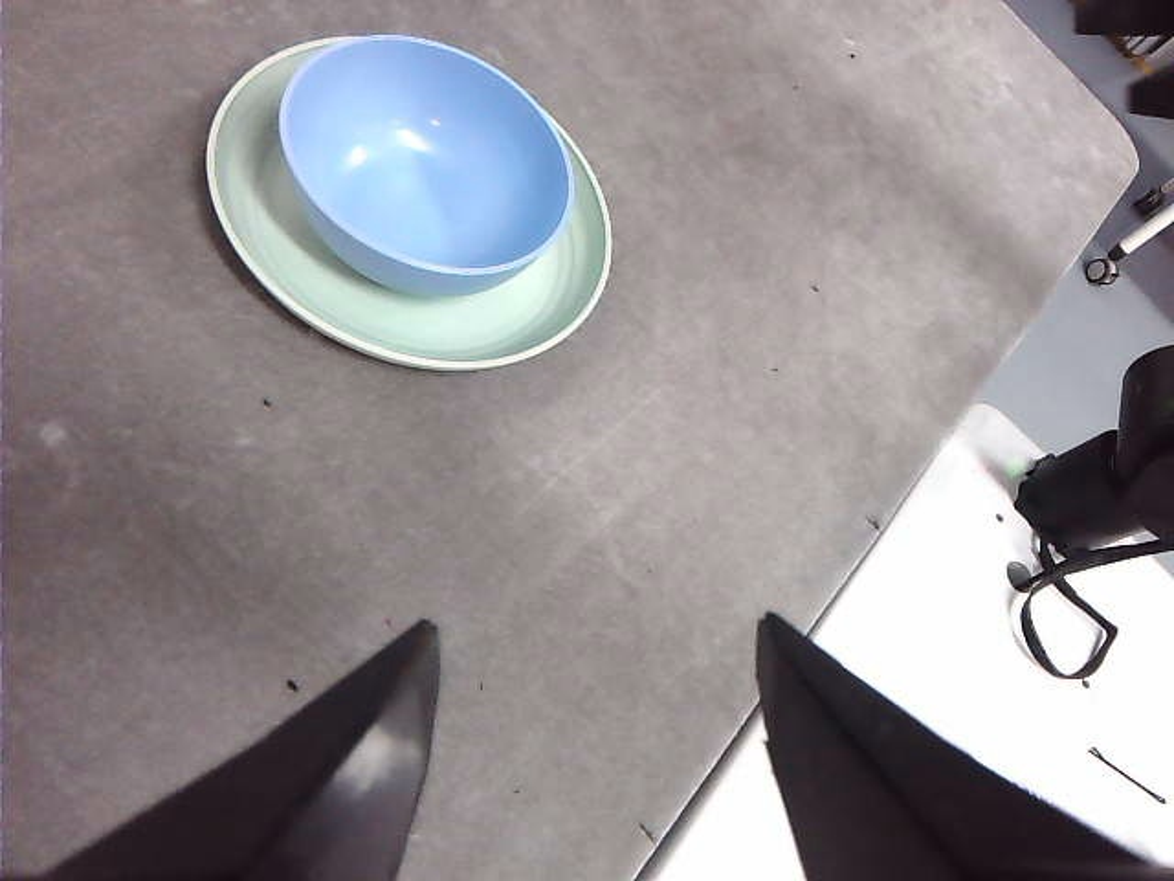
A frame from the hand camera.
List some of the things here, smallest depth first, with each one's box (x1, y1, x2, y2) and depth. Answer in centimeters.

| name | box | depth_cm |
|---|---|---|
| light green plate | [207, 39, 611, 371] | 39.3 |
| blue bowl | [279, 35, 574, 296] | 43.7 |

